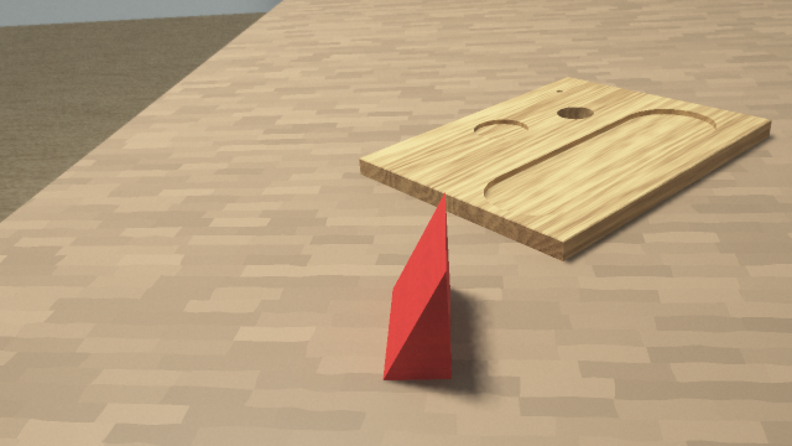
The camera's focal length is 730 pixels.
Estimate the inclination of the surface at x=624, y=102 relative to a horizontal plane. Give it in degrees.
0
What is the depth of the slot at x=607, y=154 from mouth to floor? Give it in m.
0.004
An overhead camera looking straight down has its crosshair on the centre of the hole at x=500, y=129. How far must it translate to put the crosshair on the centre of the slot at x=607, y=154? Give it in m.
0.072
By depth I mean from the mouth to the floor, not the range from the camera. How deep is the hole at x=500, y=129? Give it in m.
0.003
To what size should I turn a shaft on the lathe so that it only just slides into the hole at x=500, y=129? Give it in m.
0.033
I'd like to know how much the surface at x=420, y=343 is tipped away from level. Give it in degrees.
90
